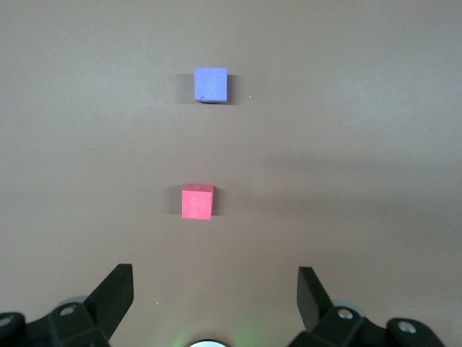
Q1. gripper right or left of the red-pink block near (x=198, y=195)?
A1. right

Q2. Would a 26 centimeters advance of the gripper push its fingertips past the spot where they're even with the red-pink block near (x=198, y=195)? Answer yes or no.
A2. no

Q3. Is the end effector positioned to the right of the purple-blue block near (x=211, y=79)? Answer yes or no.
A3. yes

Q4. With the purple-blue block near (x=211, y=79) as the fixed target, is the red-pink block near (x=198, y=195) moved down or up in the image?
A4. up

